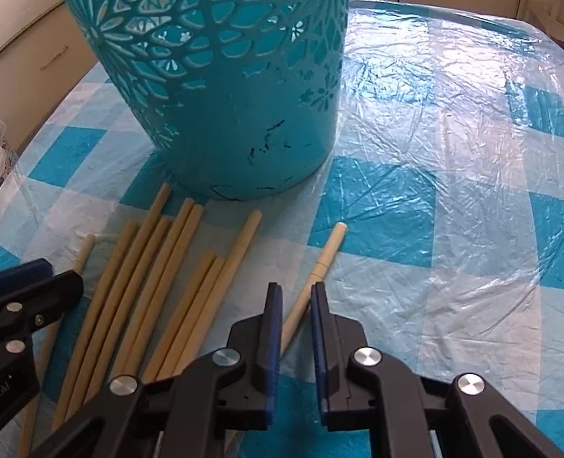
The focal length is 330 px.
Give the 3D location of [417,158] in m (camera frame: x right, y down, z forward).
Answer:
(0.071, -0.037, 0.161)

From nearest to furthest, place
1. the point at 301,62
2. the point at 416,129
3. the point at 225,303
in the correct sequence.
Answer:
the point at 301,62 → the point at 225,303 → the point at 416,129

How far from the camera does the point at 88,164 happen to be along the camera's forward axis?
19.4 centimetres

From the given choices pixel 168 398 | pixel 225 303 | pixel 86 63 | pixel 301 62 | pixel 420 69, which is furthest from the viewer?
pixel 86 63

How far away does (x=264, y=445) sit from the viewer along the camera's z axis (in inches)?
3.96

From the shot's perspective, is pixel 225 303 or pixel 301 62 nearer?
pixel 301 62

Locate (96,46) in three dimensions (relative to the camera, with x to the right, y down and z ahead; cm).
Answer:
(-6.5, -6.2, 8.8)

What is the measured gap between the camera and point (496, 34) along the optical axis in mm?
223

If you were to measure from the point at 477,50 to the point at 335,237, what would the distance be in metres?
0.219

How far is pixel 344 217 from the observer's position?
14.8cm

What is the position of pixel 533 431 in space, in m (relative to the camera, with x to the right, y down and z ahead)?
(0.053, 0.045, 0.045)

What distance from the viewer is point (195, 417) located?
0.195 ft

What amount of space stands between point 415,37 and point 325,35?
18.1cm

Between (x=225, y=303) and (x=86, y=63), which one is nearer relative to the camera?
(x=225, y=303)

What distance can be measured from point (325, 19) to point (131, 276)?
0.137m

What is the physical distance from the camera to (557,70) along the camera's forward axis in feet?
0.623

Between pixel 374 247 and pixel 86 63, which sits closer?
pixel 374 247

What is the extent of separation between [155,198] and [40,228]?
0.088 m

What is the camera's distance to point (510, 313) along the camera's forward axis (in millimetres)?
110

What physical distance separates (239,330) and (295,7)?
0.333 ft

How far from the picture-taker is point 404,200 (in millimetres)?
148

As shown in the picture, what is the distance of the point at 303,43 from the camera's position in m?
0.100

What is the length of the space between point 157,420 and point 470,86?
24.9cm
